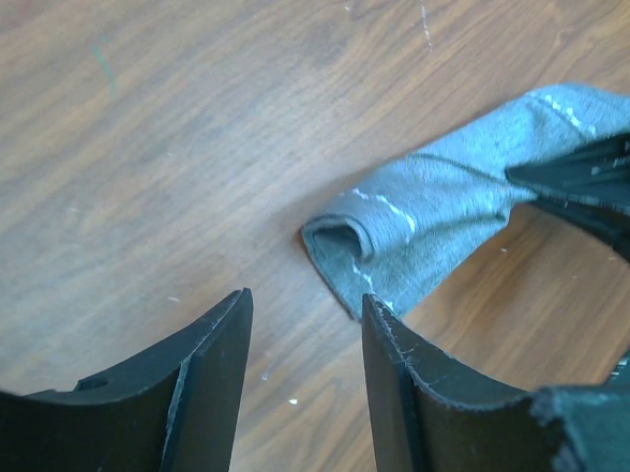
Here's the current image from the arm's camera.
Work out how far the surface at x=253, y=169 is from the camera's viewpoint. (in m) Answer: About 0.28 metres.
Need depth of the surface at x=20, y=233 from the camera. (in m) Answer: About 0.24 metres.
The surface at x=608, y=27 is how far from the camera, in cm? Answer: About 39 centimetres.
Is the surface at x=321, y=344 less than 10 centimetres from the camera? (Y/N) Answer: N.
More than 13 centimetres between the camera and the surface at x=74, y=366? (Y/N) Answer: Y.
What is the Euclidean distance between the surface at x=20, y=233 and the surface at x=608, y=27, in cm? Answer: About 51 centimetres.
